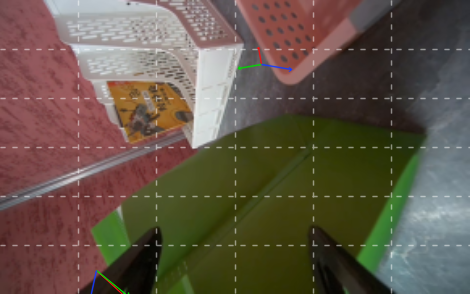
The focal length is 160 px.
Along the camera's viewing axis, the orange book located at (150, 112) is 39 cm out.
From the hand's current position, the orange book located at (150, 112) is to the left.
